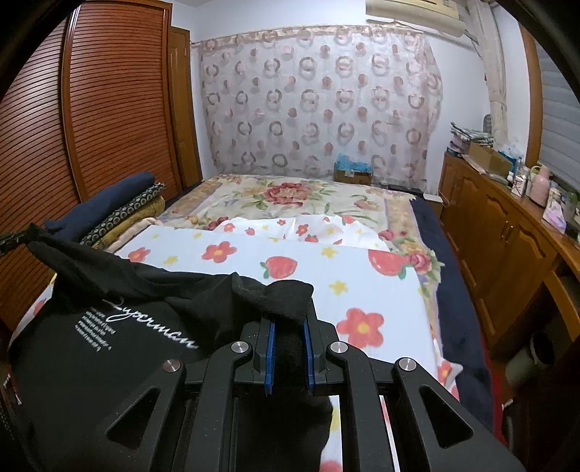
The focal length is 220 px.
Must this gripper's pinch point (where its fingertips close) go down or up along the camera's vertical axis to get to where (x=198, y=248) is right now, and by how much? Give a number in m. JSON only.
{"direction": "up", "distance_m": 0.033}

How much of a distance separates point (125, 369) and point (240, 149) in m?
2.18

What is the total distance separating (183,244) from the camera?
0.35 m

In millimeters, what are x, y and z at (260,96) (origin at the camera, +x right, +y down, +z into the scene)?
(-258, -1337, 1669)

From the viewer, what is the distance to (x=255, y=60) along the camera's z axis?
146.3cm

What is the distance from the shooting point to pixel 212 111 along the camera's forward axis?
1824 millimetres

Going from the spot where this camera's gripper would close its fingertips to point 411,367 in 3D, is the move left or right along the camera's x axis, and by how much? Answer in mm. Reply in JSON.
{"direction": "right", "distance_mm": 40}

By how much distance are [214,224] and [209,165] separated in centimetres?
157.7

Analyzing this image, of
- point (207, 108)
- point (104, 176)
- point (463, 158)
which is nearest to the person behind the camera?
point (104, 176)

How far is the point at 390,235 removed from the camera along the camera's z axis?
827 mm

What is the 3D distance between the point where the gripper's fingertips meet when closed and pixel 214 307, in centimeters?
5.6

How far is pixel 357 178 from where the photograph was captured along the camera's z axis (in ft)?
5.48

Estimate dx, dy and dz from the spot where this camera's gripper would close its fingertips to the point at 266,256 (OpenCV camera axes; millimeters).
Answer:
(-33, -23, 193)

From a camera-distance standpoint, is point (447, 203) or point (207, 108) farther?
point (207, 108)

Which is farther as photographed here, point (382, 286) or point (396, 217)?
point (396, 217)

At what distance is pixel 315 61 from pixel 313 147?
804 millimetres

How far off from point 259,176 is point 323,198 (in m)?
0.52

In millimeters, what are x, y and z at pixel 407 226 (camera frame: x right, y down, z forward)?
(519, -90, 887)

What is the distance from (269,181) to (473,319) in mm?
1260

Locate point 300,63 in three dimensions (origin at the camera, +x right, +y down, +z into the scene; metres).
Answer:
(0.092, -1.543, 1.426)

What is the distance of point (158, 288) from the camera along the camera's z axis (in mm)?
169

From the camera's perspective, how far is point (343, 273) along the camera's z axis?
0.29 m

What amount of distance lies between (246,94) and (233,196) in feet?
4.01

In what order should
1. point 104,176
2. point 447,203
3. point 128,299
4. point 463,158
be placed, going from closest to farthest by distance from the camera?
point 128,299
point 104,176
point 463,158
point 447,203

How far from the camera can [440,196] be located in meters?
1.67

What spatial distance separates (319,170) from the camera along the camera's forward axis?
194.9cm

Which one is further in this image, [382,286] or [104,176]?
[104,176]
